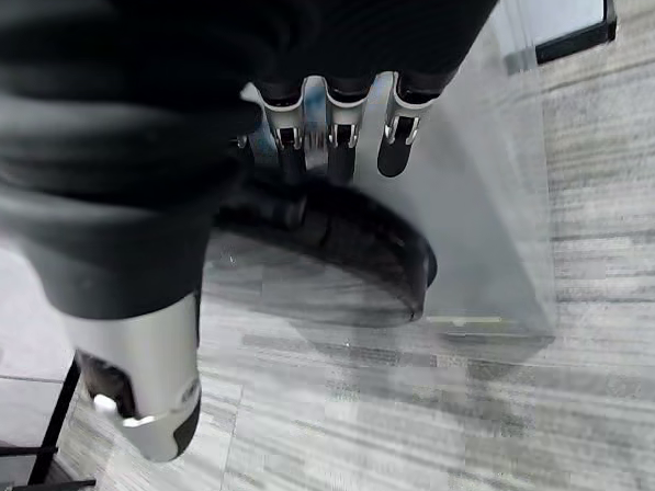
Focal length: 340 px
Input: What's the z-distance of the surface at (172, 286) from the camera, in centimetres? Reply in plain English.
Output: The surface at (172, 286) sits 5.9cm from the camera.
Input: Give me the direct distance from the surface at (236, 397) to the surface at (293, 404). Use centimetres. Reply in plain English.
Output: The distance separating the surface at (236, 397) and the surface at (293, 404) is roughly 18.6cm.
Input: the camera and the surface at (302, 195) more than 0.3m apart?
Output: No.
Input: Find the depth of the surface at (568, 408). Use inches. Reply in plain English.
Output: The surface at (568, 408) is at a depth of 18.9in.
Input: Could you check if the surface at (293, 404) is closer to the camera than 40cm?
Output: No.
